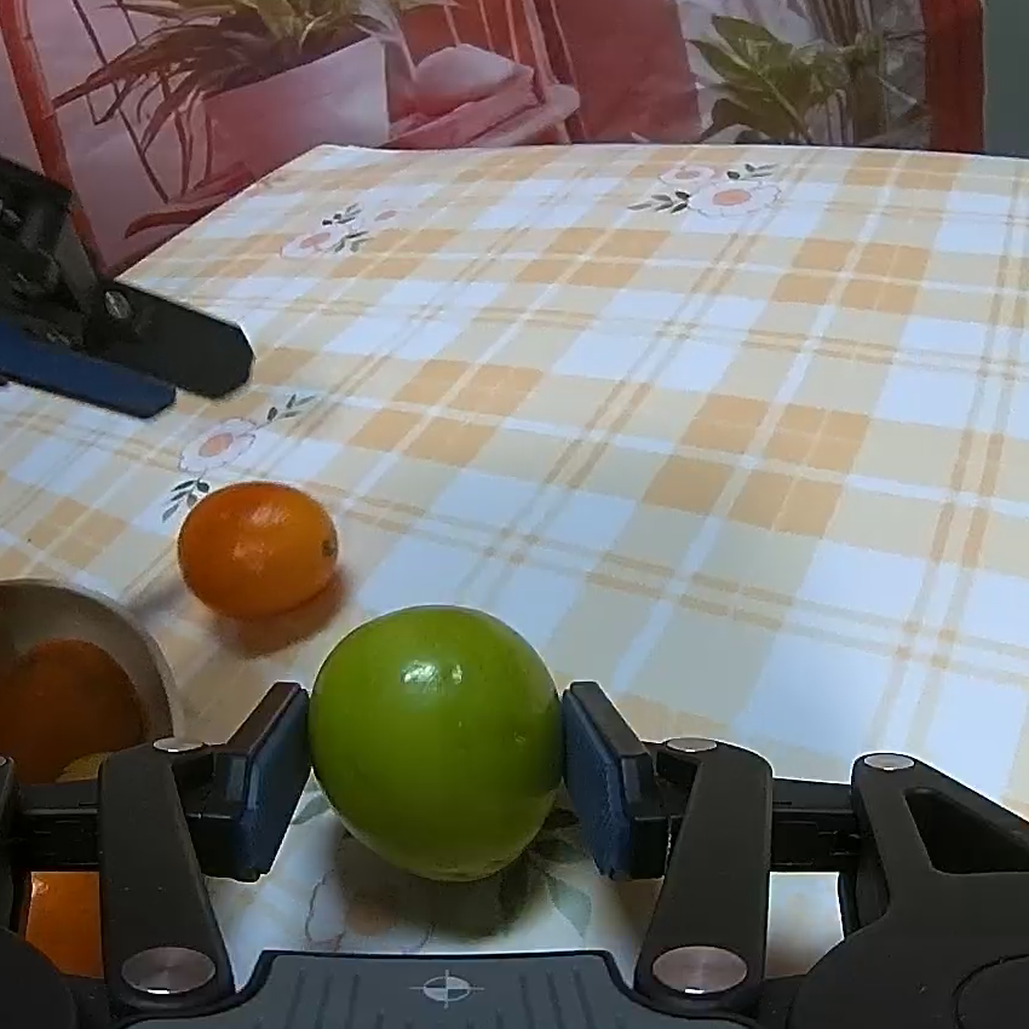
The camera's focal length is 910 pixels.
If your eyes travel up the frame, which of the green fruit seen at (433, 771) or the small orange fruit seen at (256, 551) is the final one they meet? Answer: The small orange fruit
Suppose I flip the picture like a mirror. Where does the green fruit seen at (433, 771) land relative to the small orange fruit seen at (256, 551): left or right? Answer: Left
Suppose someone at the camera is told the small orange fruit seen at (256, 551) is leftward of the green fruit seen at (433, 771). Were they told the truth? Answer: Yes
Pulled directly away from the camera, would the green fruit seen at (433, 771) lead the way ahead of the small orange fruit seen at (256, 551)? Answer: No
